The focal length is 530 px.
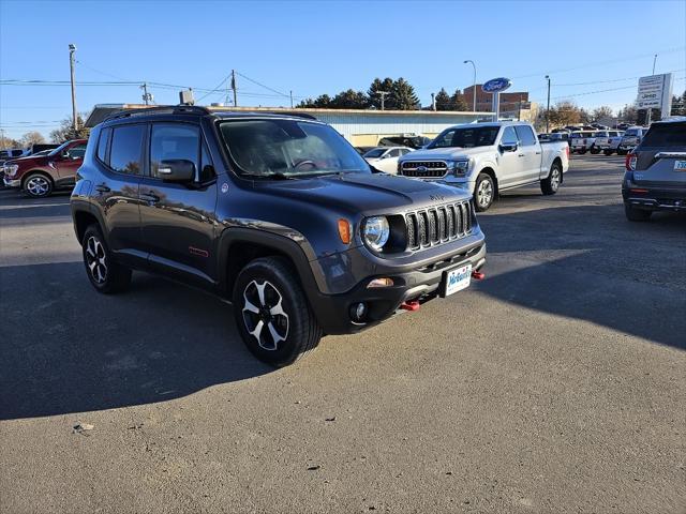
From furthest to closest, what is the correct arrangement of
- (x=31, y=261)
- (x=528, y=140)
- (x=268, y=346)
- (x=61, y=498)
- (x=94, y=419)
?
(x=528, y=140) > (x=31, y=261) > (x=268, y=346) > (x=94, y=419) > (x=61, y=498)

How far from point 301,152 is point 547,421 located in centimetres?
284

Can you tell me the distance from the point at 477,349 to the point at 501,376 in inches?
19.2

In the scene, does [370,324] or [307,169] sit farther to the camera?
[307,169]

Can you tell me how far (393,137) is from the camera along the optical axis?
29250 mm

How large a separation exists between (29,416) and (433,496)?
8.57ft

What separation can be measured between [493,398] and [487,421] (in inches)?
12.0

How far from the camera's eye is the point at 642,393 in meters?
3.57

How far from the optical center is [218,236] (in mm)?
4152

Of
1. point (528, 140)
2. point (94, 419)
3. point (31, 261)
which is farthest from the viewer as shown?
point (528, 140)

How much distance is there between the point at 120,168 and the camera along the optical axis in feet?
17.8

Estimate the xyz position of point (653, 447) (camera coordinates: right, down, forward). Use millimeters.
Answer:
(1724, 1057, 2971)

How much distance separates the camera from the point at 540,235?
348 inches

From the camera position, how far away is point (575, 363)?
13.2 ft

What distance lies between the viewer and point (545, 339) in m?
4.50

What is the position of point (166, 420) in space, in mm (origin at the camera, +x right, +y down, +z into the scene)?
(-1118, 1037, 3391)

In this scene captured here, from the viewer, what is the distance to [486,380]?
3.79 m

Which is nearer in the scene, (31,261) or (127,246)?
(127,246)

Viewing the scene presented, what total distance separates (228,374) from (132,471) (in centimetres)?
117

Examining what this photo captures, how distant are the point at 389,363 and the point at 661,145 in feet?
23.1

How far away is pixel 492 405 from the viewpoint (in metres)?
3.46

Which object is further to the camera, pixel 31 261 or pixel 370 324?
pixel 31 261

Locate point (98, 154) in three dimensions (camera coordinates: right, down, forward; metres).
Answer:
(-2.69, -1.12, 5.87)
